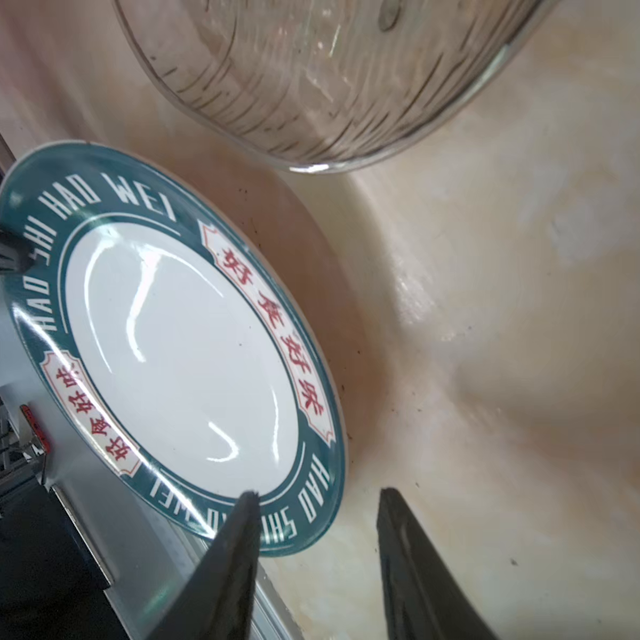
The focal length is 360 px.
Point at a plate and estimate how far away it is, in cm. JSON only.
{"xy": [168, 338], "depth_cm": 16.2}
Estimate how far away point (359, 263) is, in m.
0.115
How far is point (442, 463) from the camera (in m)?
0.121
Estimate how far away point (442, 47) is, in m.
0.083
